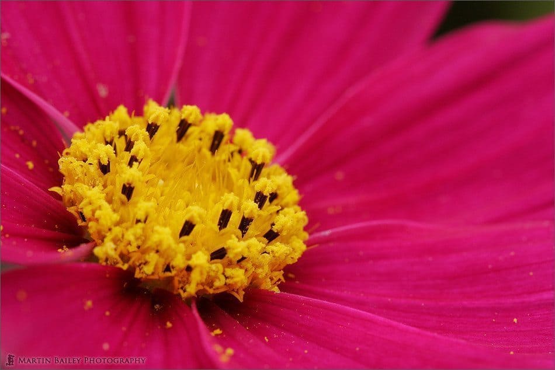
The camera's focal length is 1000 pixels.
Q1. The flower disc florets at (x=184, y=200), length end to end? Use mm. Answer in JSON.
A1. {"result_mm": 14}

Q2. how far away is the flower disc florets at (x=184, y=200) from the camera in this shot
Use mm. Answer in JSON.
A2. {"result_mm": 55}

